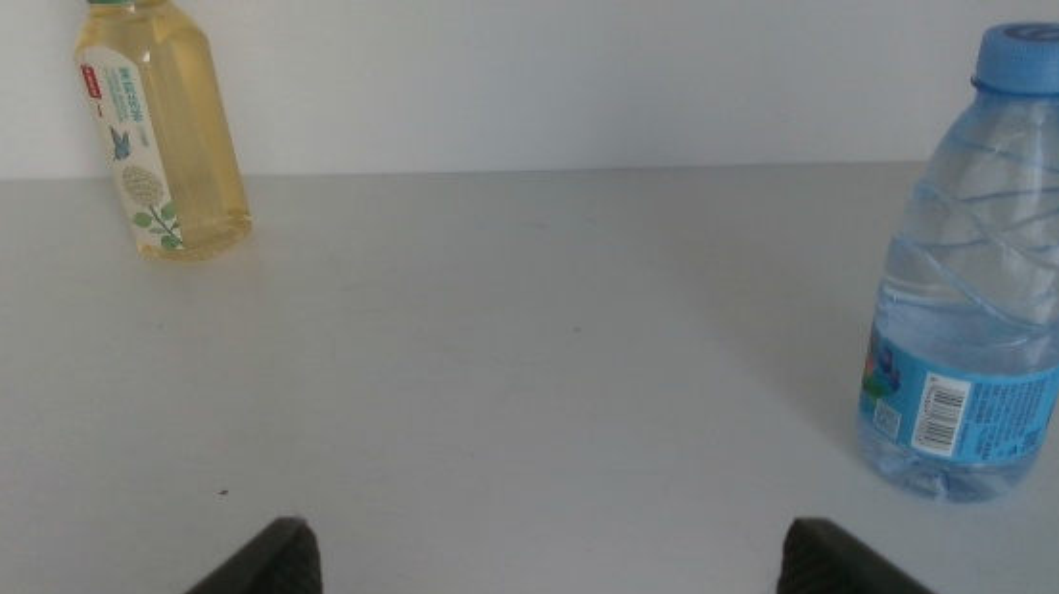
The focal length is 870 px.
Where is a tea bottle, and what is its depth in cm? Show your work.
Position in the image: (162, 135)
Edges: (101, 141), (224, 110)
Span in the image = sqrt((224 - 101)^2 + (141 - 110)^2) = 127 px
True span: about 7.1 cm
Depth = focal length * true span / span in the image = 870 * 7.1 / 127 = 48.6 cm
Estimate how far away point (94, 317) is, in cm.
48.2
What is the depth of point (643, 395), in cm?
39.6
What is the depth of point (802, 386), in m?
0.397
